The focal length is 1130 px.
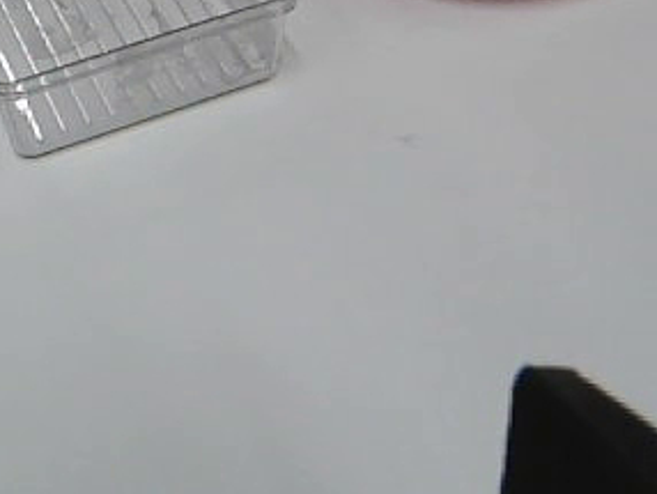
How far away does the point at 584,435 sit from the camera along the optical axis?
106 millimetres

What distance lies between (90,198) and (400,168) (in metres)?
0.128

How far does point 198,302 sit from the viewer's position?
42.6 cm

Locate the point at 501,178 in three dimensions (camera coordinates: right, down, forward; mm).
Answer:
(70, -28, 473)

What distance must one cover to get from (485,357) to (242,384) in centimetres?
8.8

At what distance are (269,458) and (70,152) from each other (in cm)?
15.9

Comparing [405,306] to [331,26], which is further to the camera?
[331,26]

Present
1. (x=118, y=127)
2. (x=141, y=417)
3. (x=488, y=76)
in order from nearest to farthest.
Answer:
(x=141, y=417), (x=118, y=127), (x=488, y=76)

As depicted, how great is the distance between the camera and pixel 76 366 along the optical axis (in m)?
0.406

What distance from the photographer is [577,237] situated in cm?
45.7

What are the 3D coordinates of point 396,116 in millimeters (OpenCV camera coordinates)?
(29, -56, 490)

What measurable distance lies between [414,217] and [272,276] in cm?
6.4

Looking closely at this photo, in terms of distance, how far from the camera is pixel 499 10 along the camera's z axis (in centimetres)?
53.3

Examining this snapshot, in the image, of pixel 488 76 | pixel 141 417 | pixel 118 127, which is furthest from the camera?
pixel 488 76

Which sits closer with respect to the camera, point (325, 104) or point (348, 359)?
point (348, 359)

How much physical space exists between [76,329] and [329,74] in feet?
0.547

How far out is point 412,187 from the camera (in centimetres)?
46.7

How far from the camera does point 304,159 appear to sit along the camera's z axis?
18.55 inches

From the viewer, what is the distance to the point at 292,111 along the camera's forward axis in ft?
1.599

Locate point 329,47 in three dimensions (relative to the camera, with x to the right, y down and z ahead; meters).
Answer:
(0.001, -0.090, 0.511)

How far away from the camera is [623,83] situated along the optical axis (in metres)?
0.509

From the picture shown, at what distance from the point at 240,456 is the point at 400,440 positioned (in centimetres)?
5.5

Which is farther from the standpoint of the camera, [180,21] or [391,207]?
[180,21]
